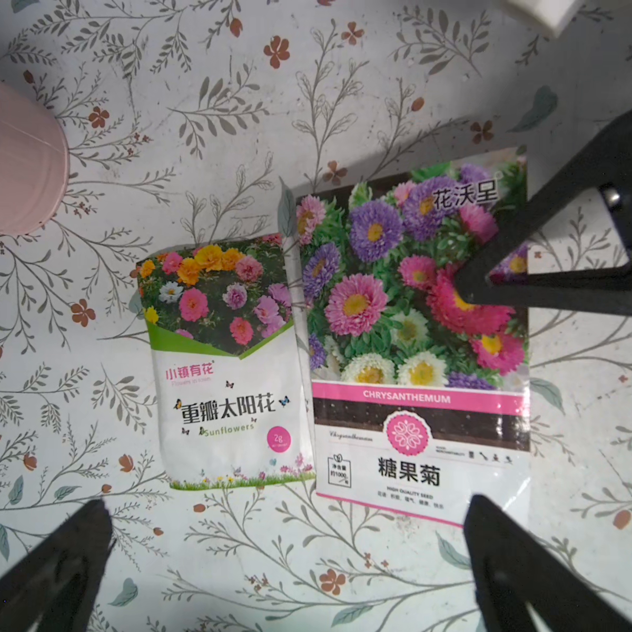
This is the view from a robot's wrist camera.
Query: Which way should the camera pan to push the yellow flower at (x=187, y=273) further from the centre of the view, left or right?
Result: right
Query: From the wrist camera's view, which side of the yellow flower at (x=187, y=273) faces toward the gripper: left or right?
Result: right
